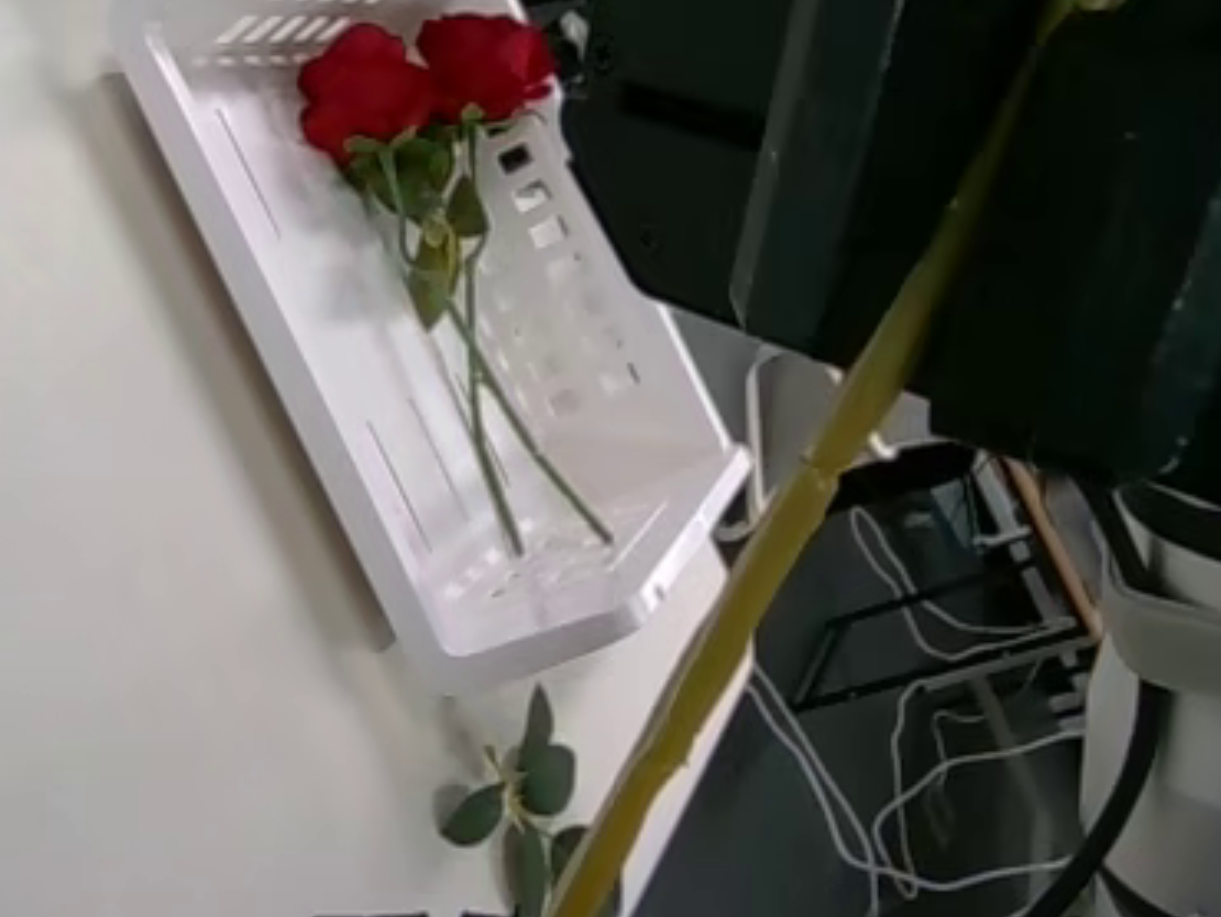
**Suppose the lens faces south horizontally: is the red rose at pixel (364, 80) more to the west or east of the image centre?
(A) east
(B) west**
(A)

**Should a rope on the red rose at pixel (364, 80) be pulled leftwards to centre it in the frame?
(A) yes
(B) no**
(B)

